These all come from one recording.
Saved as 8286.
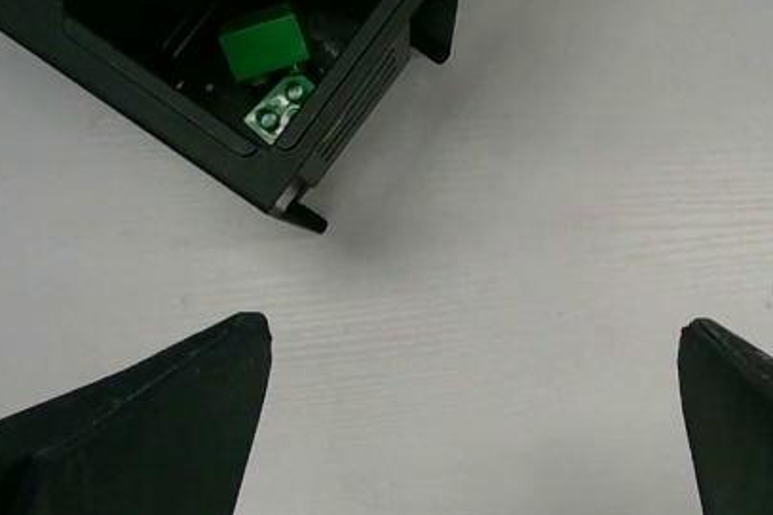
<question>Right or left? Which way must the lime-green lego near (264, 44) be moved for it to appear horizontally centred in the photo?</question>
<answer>right</answer>
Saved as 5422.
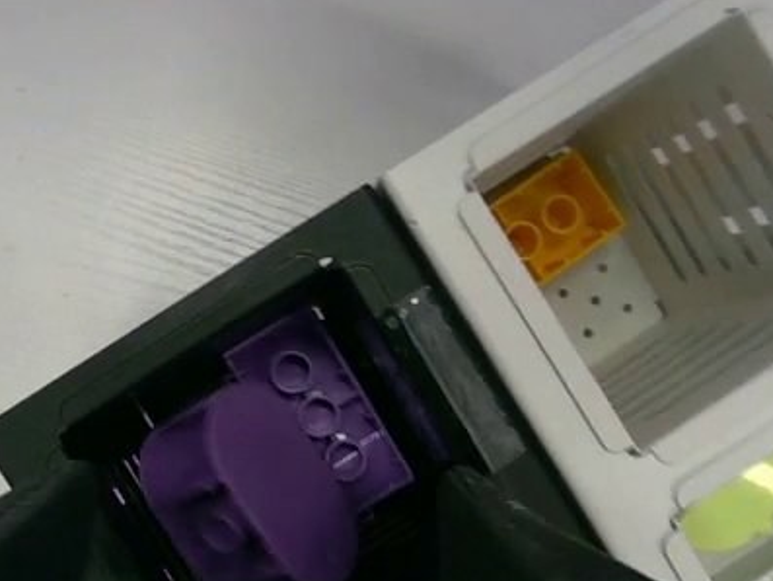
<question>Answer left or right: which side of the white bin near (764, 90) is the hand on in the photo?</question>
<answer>left</answer>
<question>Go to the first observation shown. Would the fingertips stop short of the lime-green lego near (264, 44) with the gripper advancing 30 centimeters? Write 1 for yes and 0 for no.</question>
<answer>0</answer>
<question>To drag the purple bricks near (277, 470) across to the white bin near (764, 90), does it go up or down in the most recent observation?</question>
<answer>up</answer>
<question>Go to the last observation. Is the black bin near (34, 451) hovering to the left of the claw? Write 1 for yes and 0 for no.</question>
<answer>1</answer>
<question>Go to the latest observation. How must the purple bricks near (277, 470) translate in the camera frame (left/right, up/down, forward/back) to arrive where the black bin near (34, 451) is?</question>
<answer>5.5 centimeters left; 0.8 centimeters up; 3.3 centimeters back</answer>
